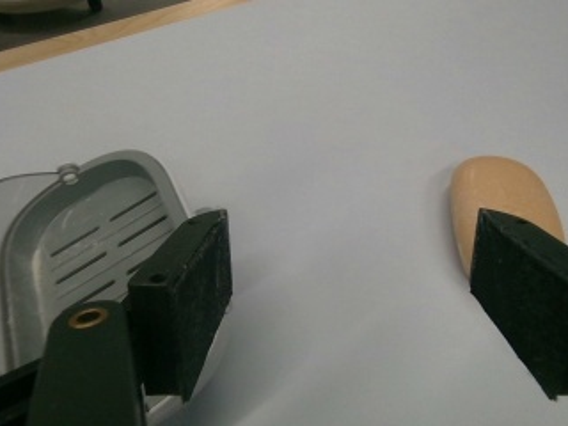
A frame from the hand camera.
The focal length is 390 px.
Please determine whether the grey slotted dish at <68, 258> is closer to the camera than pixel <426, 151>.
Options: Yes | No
Yes
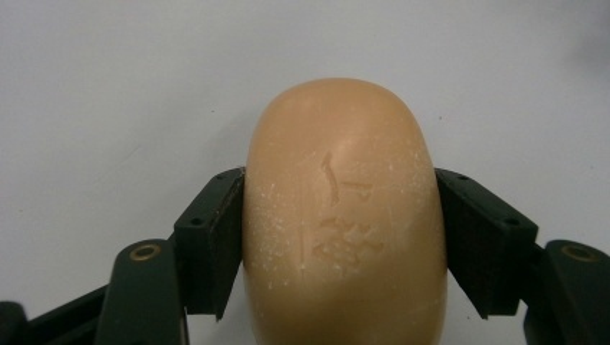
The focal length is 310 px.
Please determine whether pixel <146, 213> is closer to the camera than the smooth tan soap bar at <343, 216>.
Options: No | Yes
No
